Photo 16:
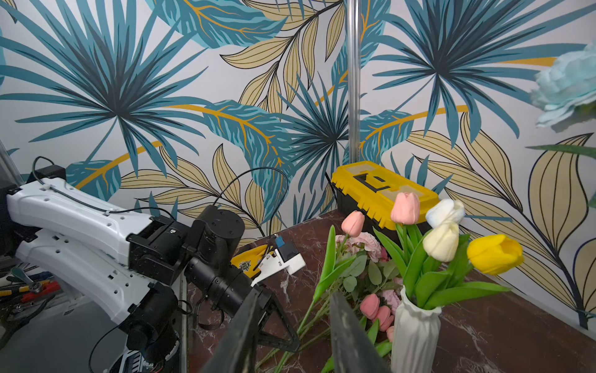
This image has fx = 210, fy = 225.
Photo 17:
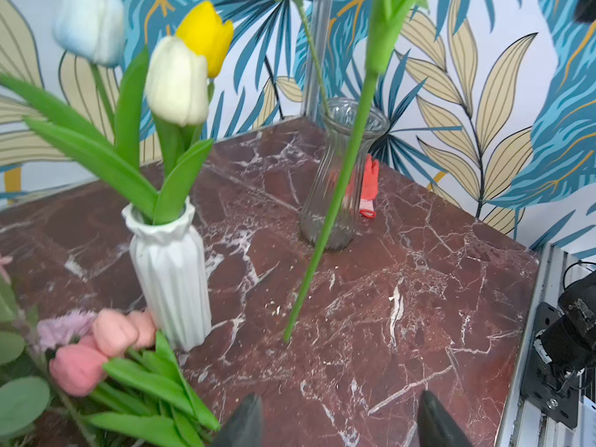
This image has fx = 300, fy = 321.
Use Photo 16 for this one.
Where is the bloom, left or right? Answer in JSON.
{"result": "right"}
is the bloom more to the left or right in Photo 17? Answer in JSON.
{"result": "left"}
